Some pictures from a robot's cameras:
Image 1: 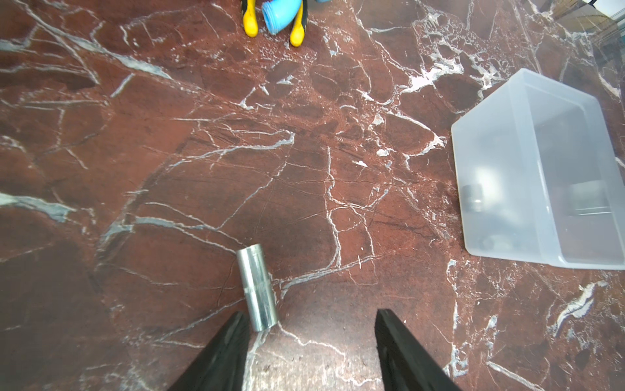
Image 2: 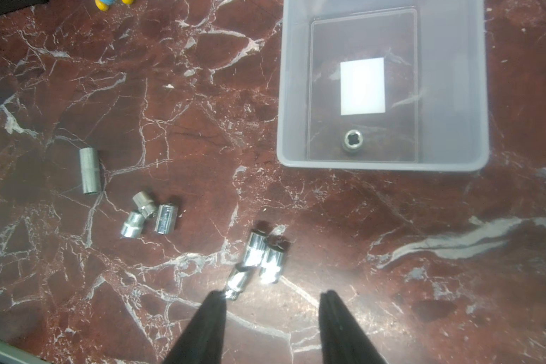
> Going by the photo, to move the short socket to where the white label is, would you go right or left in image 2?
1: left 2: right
2: right
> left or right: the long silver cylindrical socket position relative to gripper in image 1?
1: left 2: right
1: left
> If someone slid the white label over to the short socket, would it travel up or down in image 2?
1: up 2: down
2: down
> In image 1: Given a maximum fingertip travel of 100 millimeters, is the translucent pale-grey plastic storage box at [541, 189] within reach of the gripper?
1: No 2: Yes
1: No
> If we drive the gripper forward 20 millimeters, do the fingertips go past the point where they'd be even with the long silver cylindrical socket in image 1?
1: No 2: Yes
1: No
